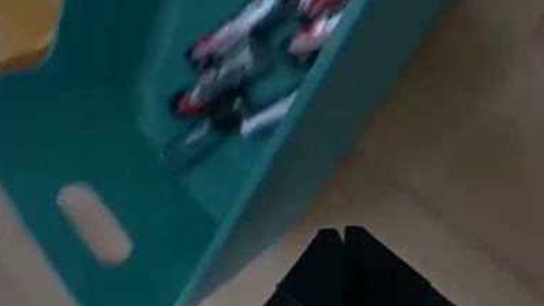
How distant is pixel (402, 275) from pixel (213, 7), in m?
0.113
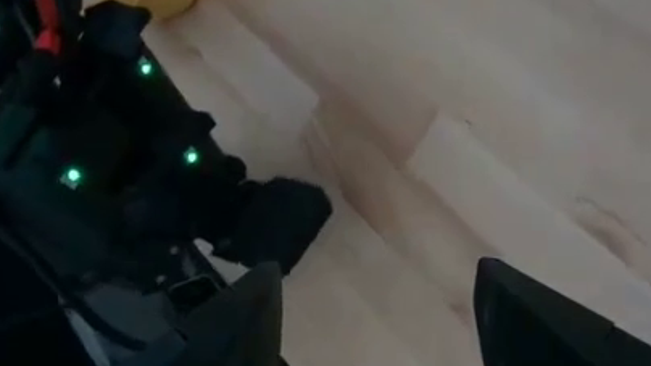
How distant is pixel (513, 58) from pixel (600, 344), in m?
0.242
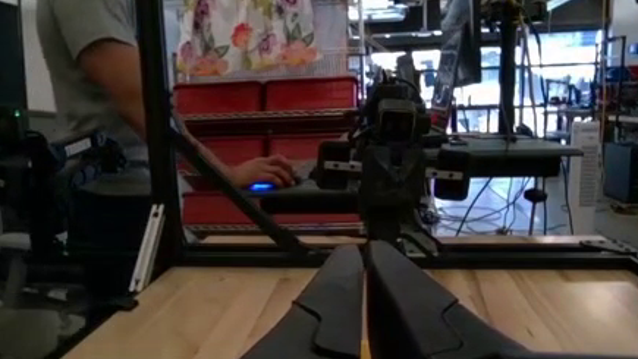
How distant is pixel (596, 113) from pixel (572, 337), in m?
4.842
